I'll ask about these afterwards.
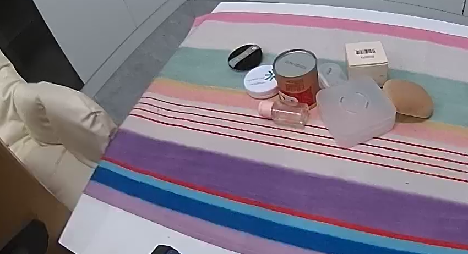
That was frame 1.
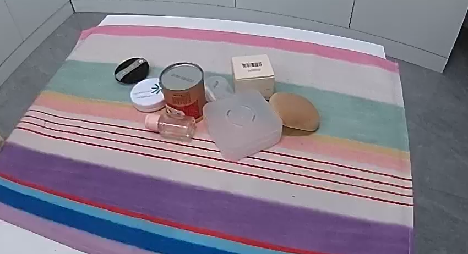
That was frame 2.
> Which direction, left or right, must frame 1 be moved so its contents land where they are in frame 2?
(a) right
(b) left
(b)
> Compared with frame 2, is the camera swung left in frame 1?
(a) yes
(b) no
(a)
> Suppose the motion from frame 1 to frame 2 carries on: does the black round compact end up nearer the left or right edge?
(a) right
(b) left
(b)
